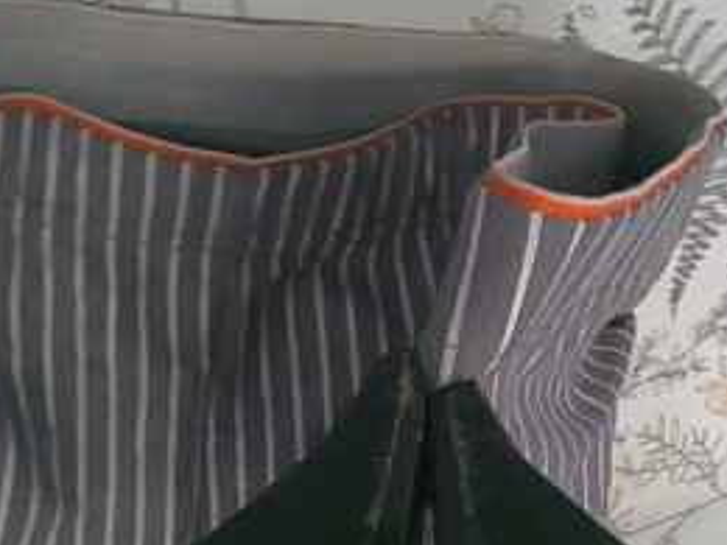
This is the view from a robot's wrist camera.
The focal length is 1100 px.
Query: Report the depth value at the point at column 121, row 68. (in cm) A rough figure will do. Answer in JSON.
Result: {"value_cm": 20}
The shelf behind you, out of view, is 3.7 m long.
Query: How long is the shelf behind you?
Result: 3.7 m
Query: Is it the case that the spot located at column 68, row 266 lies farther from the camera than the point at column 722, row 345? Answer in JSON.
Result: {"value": false}
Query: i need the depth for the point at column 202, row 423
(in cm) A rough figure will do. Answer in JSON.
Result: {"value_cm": 23}
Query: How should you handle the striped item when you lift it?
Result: Pinch a fold firmly and lift slowly
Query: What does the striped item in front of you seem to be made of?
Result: Soft woven fabric
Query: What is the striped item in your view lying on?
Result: The striped item is on a white surface printed with plants.
